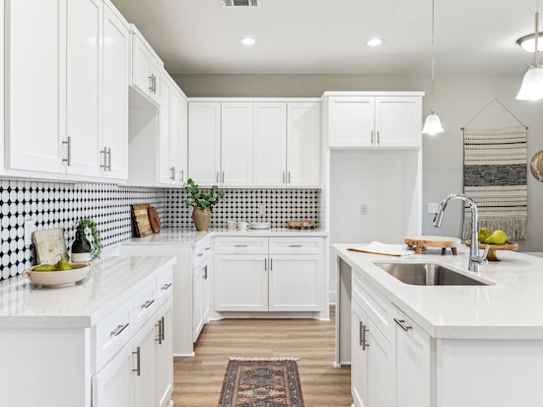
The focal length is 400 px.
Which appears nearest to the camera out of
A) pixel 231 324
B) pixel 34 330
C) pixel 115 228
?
pixel 34 330

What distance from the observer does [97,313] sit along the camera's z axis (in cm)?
130

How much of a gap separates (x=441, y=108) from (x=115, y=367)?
431cm

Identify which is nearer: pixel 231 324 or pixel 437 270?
pixel 437 270

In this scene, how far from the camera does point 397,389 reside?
153cm

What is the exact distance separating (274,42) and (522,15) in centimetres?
195

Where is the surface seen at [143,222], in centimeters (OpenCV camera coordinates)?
(-114, 17, 360)

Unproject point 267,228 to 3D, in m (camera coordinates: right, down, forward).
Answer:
(-0.04, 0.27, 4.39)

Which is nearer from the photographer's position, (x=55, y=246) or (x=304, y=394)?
(x=55, y=246)

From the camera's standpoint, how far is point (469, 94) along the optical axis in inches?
180

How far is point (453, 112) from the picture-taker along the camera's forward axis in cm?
458

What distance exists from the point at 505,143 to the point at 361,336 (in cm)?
353

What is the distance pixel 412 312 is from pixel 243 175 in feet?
10.3

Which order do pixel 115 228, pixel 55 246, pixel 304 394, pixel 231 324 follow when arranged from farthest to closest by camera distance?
1. pixel 231 324
2. pixel 115 228
3. pixel 304 394
4. pixel 55 246

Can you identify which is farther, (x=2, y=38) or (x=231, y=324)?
(x=231, y=324)

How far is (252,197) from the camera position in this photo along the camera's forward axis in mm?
4557

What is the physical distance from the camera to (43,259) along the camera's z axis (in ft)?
6.66

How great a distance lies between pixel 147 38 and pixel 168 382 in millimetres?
2765

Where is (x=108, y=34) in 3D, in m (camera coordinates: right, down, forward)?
(-0.86, -0.89, 2.12)

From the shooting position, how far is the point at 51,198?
217 cm

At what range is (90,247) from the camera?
2285mm

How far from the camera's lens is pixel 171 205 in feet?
14.8

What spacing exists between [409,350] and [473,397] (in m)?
0.26
